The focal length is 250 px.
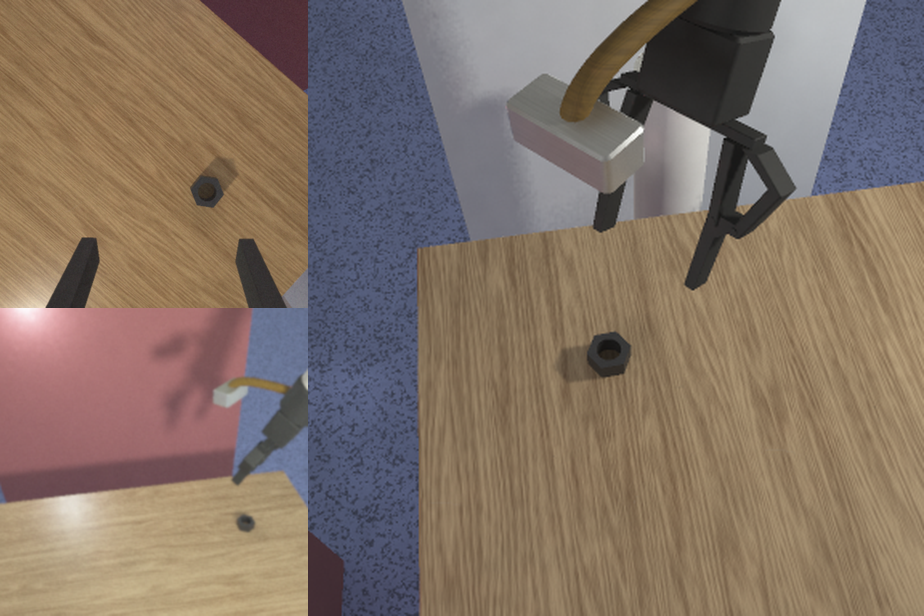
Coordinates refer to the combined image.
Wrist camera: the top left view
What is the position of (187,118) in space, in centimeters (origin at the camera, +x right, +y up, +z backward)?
(4.0, 4.1, -28.6)

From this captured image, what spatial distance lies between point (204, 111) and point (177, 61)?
66mm

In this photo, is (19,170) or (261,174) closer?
(261,174)

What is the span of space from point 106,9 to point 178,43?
0.302ft

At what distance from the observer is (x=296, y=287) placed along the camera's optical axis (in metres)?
0.750

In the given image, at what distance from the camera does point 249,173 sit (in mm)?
280

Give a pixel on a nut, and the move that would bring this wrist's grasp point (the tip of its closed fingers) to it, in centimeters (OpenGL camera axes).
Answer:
(213, 197), offset (5.9, -0.2, -15.1)

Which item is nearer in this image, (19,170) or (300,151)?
(300,151)

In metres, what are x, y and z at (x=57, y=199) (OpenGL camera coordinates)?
(-0.113, -0.053, -0.304)

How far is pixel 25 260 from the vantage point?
0.309m

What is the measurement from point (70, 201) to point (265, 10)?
0.791 meters

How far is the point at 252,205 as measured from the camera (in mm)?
281

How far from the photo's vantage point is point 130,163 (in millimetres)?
294

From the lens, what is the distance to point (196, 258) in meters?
0.288

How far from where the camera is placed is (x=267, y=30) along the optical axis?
2.640 feet

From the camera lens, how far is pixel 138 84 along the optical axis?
29.2 cm
